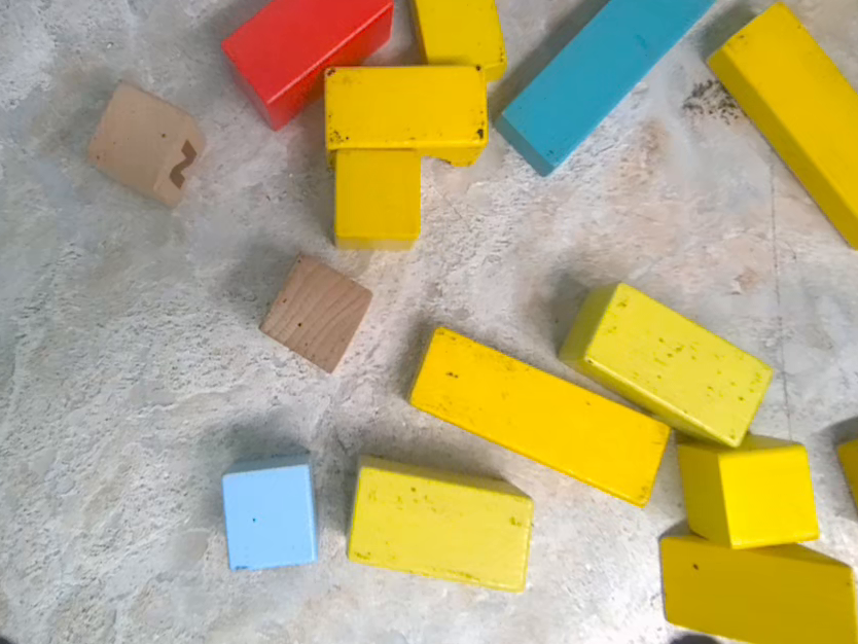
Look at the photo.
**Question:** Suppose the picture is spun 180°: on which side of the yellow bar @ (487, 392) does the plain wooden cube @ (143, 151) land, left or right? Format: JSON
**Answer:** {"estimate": "right"}

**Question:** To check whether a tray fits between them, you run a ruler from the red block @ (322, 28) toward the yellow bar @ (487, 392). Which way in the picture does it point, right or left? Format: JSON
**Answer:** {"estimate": "right"}

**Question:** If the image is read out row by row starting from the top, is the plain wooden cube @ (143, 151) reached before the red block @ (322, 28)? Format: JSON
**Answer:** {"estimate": "no"}

